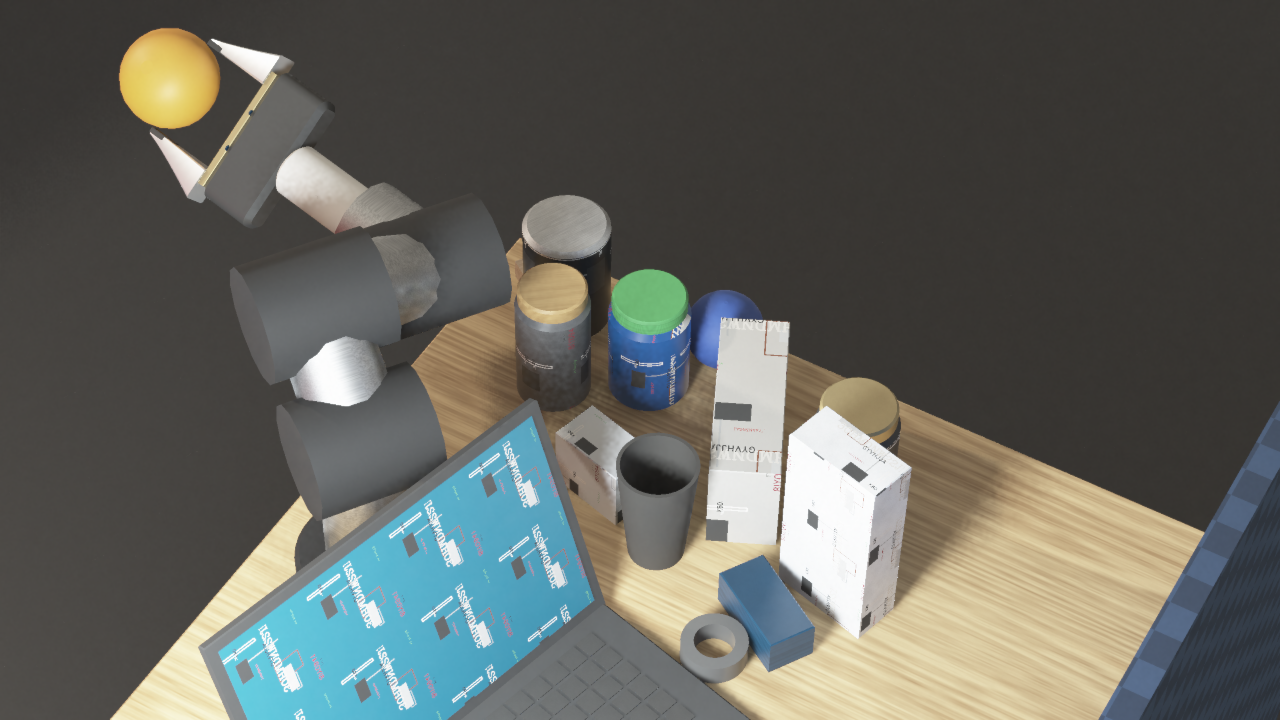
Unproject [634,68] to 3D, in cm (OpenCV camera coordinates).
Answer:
(-0.7, -38.6, 378.0)

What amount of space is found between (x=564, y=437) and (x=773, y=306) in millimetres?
1255

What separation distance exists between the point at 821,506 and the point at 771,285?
1.391 m

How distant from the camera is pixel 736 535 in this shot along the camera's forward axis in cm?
226.6

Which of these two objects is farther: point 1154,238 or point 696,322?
point 1154,238

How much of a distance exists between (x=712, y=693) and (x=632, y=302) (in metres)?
0.334

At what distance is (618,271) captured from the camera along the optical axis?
353.2 centimetres

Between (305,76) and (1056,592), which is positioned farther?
(305,76)

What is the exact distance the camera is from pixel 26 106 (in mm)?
3717

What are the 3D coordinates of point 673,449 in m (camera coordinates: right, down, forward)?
(0.026, 0.070, 2.218)

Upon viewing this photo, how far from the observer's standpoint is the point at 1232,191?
3.639 m

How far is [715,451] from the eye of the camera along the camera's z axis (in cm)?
222.1

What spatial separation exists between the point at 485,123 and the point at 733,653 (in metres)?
1.640

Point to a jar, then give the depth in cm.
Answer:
(553, 336), 228.6 cm

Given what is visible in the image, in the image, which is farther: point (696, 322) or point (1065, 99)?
point (1065, 99)

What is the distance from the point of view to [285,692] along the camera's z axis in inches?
79.47

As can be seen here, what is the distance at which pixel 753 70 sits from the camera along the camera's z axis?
378.0 cm

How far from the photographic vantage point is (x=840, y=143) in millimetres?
3689
